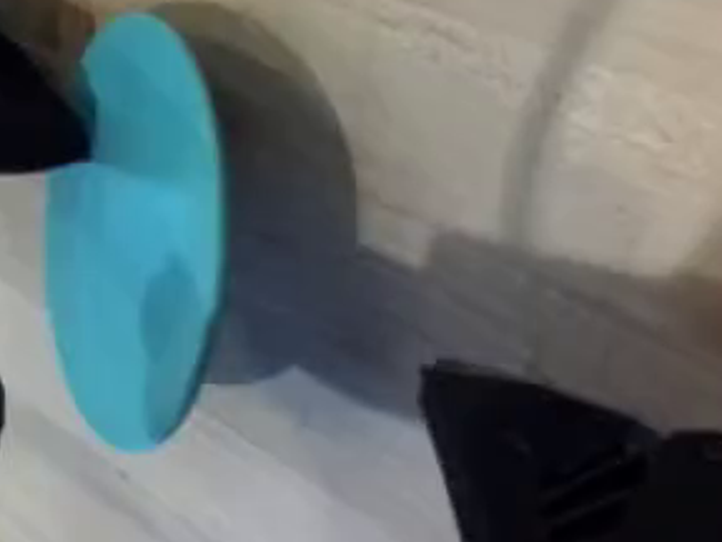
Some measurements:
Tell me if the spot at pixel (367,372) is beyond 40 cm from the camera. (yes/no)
no

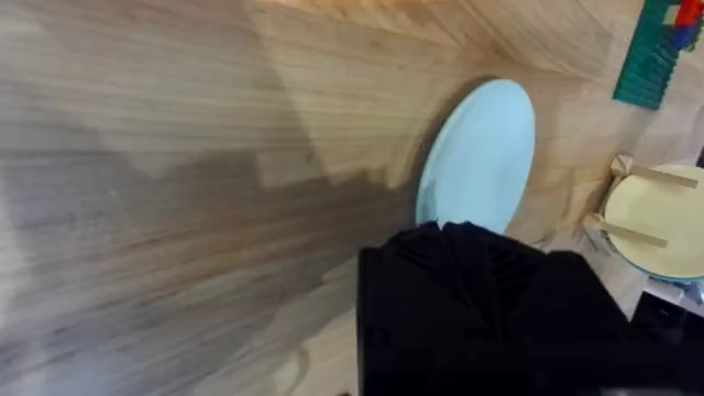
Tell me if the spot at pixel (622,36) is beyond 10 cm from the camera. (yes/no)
yes

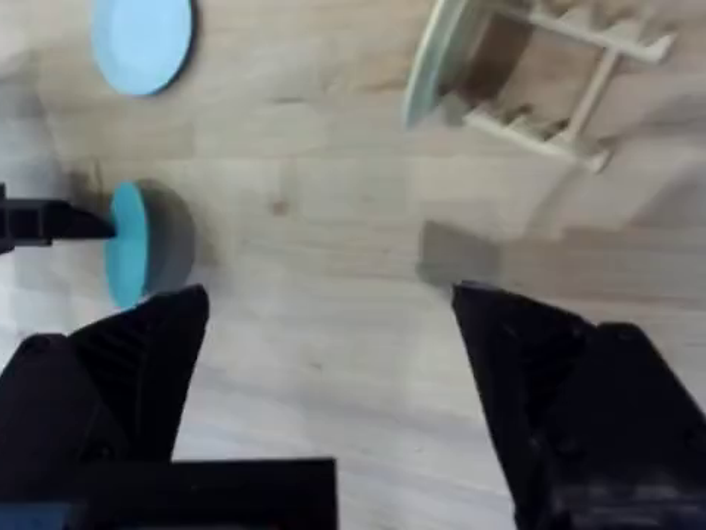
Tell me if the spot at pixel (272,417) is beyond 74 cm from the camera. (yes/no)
no

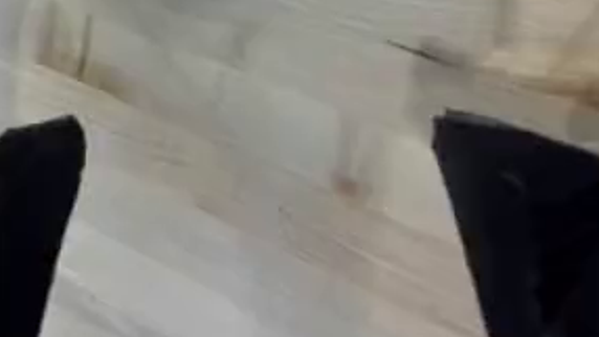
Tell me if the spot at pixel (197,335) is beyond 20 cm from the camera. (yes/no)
yes

